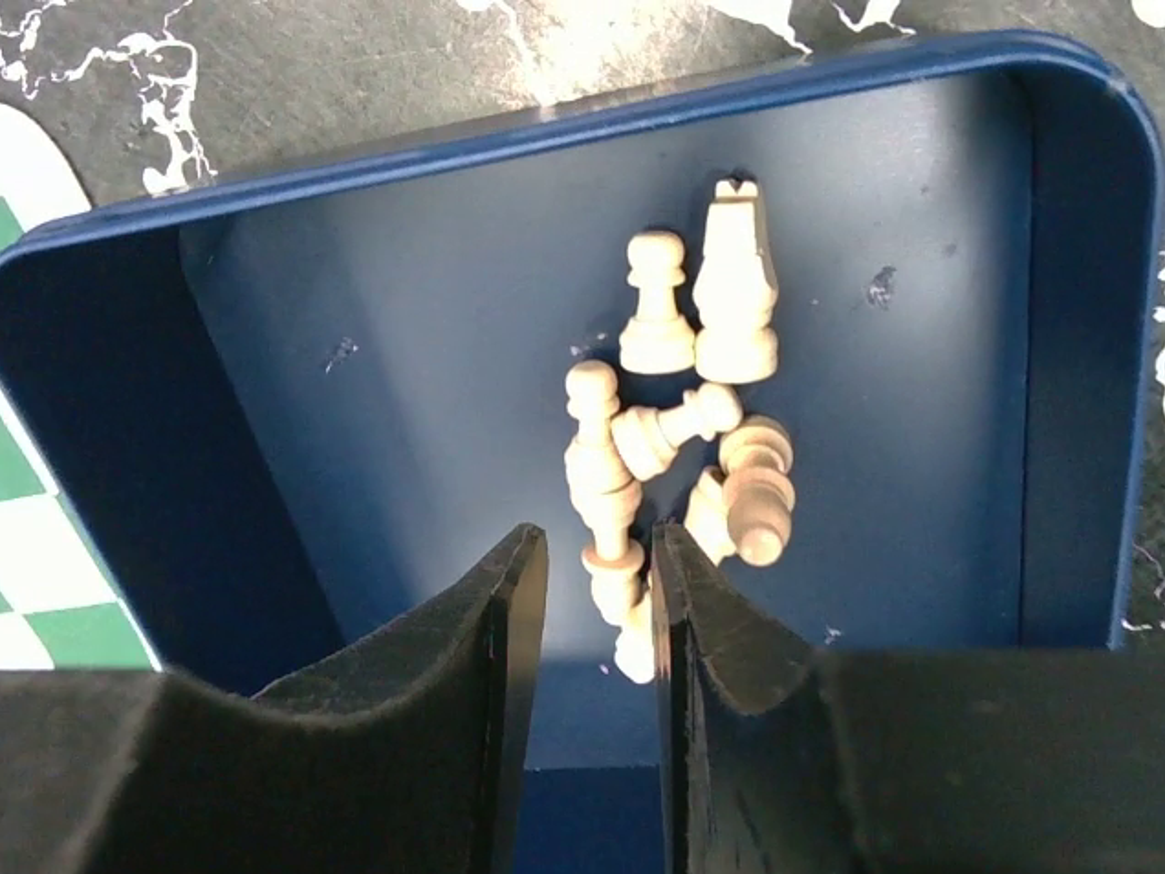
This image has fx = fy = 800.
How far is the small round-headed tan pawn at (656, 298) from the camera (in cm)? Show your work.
Physical size ≈ 2.8 cm
Endpoints: (656, 231), (656, 372)
Size in the image = 372 - 231 = 141 px
Distance from the camera = focal length * physical size / size in the image = 800 * 2.8 / 141 = 15.9 cm
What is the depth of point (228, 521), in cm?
18.5
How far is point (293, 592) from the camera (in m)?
0.207
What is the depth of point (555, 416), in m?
0.188
